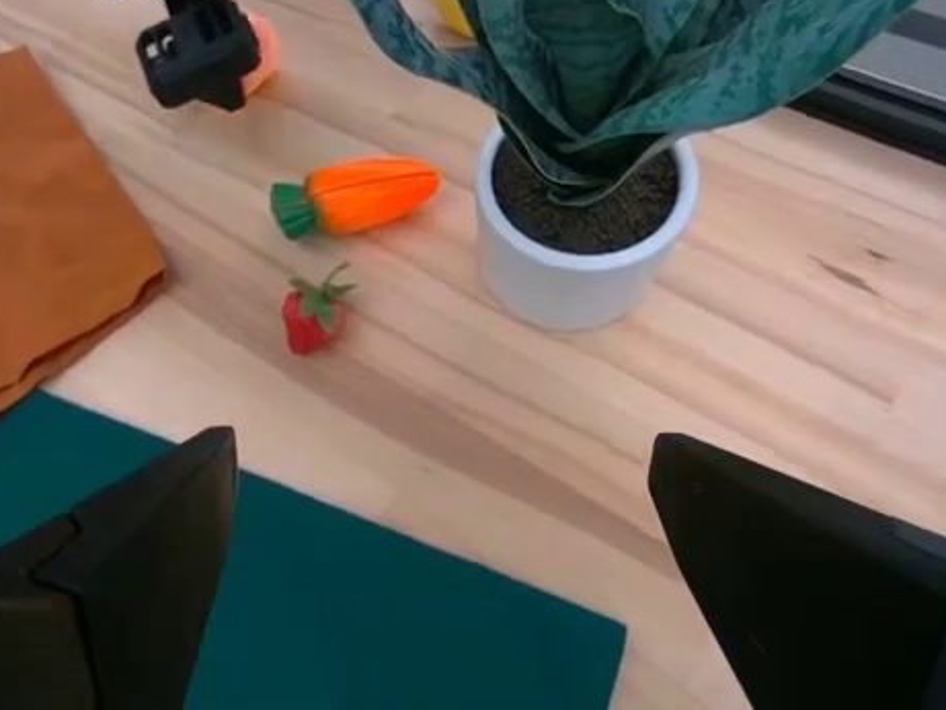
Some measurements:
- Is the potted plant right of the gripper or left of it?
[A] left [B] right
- [B]
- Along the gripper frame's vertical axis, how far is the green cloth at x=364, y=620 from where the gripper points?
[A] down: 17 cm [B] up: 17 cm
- [A]
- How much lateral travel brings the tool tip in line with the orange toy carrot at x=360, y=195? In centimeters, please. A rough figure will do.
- Left: 2 cm.
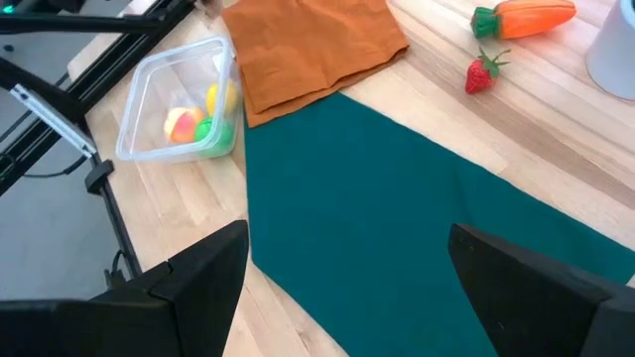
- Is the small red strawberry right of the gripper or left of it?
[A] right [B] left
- [A]
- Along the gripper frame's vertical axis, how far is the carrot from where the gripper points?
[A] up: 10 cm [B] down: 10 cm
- [A]
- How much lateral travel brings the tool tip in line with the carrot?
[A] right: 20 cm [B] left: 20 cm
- [A]
